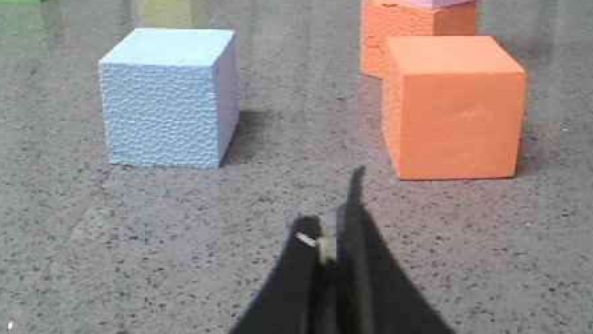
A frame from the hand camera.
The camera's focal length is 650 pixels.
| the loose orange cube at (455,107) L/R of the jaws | Right |
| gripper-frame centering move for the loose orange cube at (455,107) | 2.5 in to the right, 2.2 in down |
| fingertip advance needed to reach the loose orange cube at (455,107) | 8.1 in |
